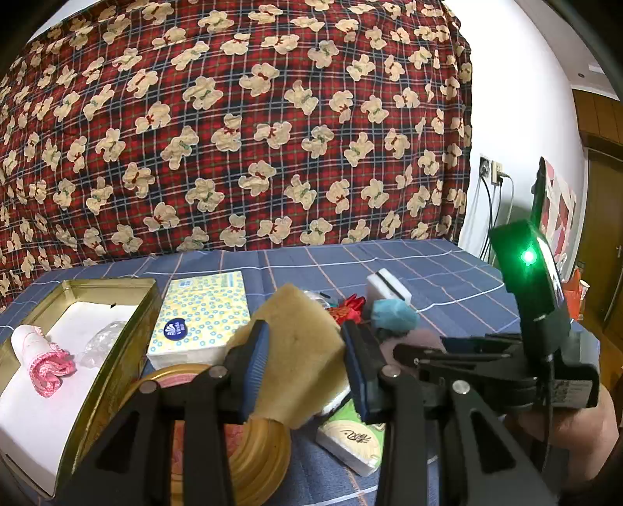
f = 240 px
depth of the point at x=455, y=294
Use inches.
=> 13.7
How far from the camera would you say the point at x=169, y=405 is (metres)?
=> 0.062
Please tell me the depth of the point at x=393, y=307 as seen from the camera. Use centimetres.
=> 22.2
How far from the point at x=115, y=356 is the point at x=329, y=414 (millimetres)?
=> 183
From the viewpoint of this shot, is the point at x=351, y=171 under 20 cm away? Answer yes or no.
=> No.
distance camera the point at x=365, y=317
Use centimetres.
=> 25.4
